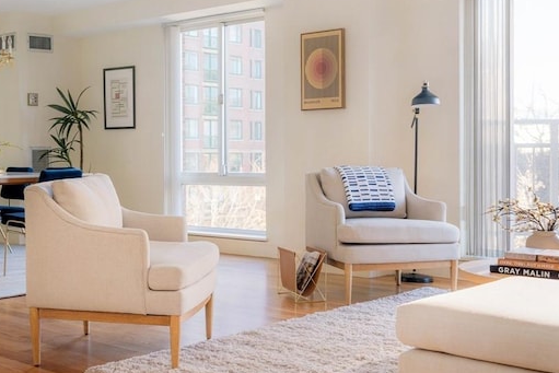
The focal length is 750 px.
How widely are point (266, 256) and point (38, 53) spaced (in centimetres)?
371

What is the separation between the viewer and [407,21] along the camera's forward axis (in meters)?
6.19

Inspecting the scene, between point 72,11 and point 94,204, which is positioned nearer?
point 94,204

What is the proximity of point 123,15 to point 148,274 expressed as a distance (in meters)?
5.38

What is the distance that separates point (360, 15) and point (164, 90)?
109 inches

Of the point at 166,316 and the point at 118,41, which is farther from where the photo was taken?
the point at 118,41

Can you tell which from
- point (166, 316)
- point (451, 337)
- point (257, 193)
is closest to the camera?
point (451, 337)

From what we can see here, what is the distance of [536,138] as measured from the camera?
18.9ft

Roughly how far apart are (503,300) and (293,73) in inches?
170

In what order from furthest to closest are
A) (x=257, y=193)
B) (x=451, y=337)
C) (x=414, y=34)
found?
(x=257, y=193), (x=414, y=34), (x=451, y=337)

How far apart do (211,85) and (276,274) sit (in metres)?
2.53

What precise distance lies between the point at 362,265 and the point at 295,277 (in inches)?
18.6

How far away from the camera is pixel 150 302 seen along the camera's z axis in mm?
3193

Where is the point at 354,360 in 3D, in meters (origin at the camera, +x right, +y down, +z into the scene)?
(0.34, 0.78, 3.36)

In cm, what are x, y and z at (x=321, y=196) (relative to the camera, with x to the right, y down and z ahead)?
(28, 7, 506)

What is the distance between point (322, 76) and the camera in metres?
6.24

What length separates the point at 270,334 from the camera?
3.89 m

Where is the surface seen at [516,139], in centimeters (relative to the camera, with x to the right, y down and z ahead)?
(185, -37, 586)

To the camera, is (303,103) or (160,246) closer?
(160,246)

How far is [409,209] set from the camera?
5411mm

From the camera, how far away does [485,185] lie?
5.90 m

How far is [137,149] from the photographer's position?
8.29 meters

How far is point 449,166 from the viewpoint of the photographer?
6.02 metres
